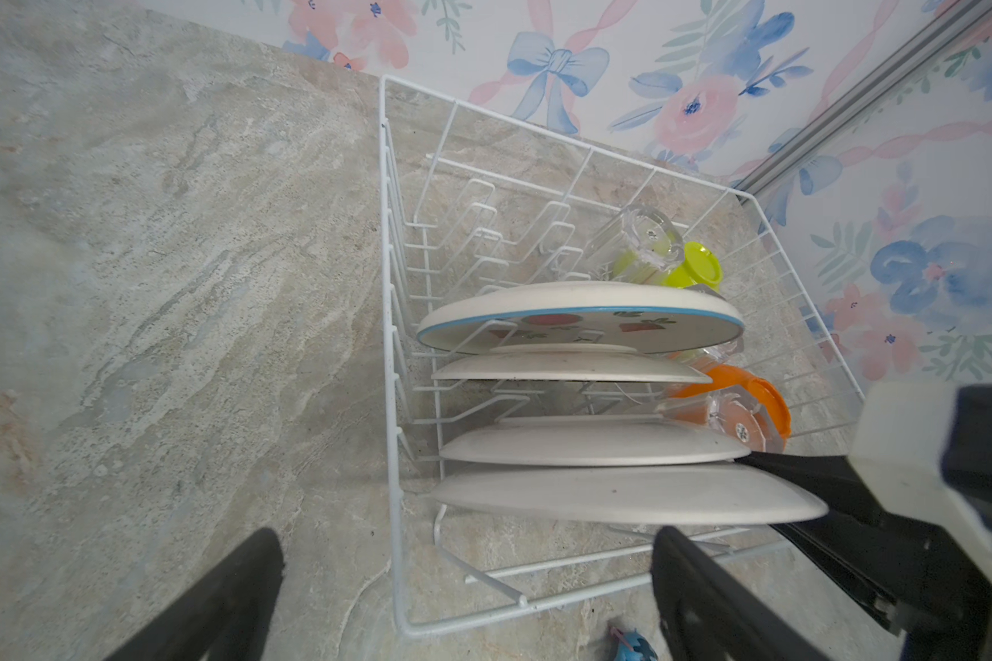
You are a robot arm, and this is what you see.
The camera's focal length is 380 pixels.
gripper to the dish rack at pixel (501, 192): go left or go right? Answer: right
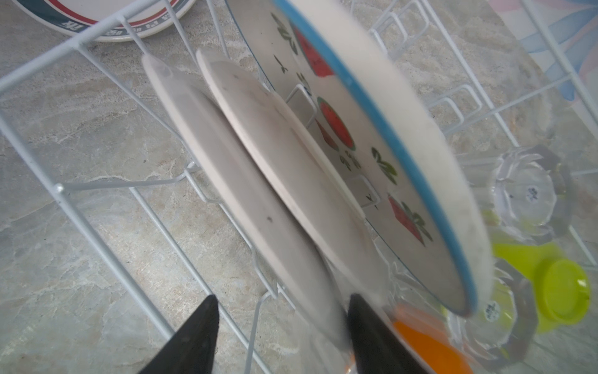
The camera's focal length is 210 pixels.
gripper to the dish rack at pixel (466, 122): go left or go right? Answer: right
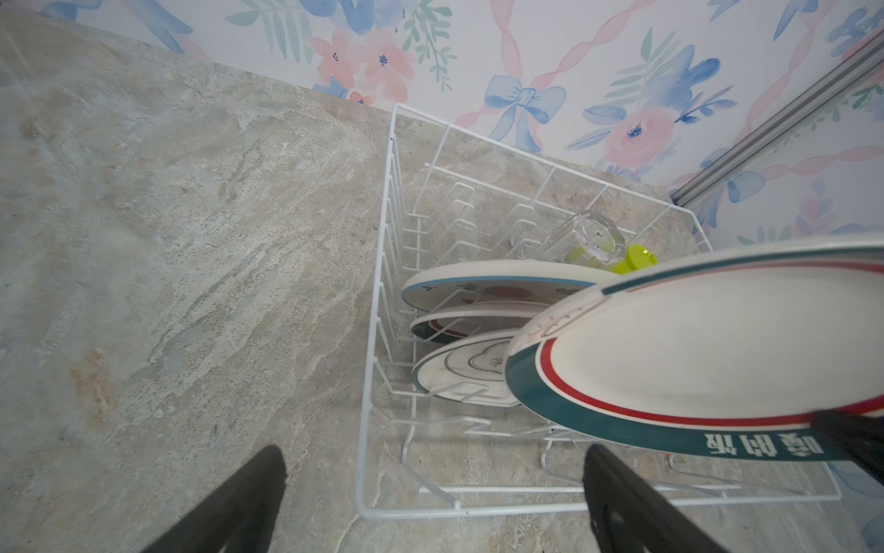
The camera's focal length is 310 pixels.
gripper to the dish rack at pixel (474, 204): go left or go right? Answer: right
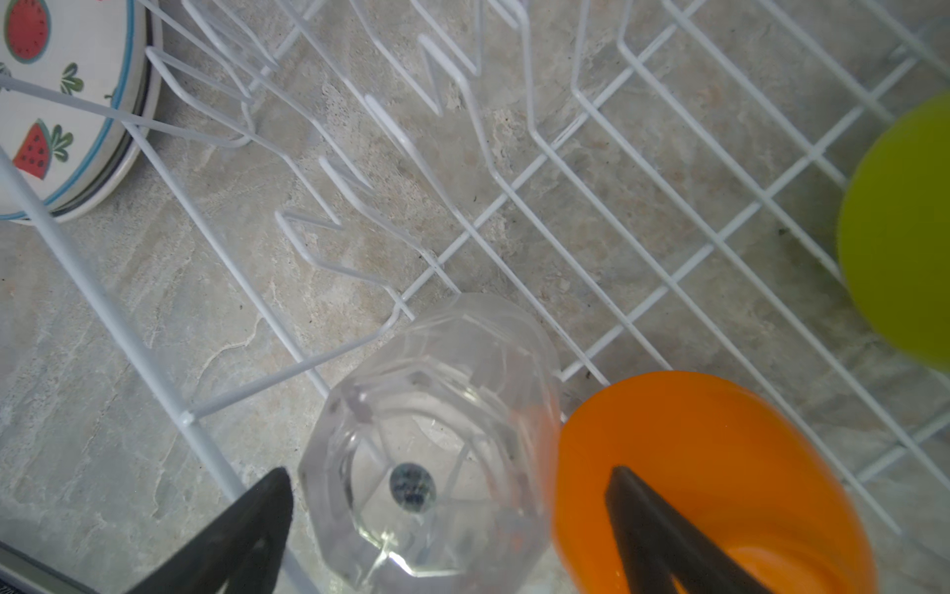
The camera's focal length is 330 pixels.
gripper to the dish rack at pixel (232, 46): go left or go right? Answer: left
